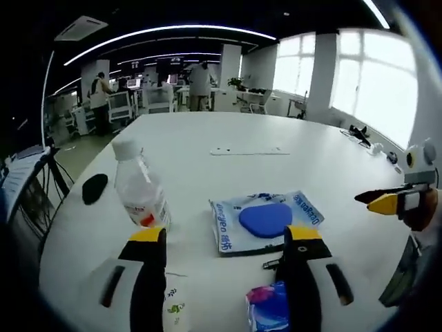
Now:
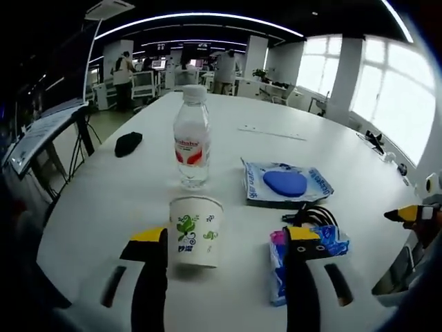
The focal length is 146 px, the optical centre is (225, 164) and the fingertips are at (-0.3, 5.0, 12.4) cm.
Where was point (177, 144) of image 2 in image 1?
[127, 209]
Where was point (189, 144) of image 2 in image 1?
[135, 209]
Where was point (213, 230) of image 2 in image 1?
[177, 303]
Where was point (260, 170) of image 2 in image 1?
[234, 209]
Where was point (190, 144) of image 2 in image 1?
[136, 209]
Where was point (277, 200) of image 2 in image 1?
[255, 248]
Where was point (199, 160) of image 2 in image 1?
[153, 222]
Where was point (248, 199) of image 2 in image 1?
[220, 252]
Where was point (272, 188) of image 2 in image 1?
[250, 231]
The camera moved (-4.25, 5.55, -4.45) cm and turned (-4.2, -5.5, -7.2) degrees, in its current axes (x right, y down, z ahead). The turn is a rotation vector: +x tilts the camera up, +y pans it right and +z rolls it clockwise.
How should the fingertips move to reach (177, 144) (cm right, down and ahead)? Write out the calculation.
Same point in image 1: (127, 209)
Lens distortion: too large to triangulate
Depth ≈ 19.8 cm
Right of the camera ≈ -6.8 cm
Down from the camera ≈ -2.8 cm
From the fingertips = (right, down, depth) - fingertips = (-6.8, -2.8, 19.8) - (-0.3, 5.0, 12.4) = (-6.5, -7.8, 7.4) cm
Between the fingers? no
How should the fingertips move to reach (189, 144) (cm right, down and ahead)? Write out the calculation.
Same point in image 1: (135, 209)
Lens distortion: too large to triangulate
Depth ≈ 19.3 cm
Right of the camera ≈ -4.9 cm
Down from the camera ≈ -2.8 cm
From the fingertips = (right, down, depth) - fingertips = (-4.9, -2.8, 19.3) - (-0.3, 5.0, 12.4) = (-4.6, -7.8, 6.9) cm
Between the fingers? no
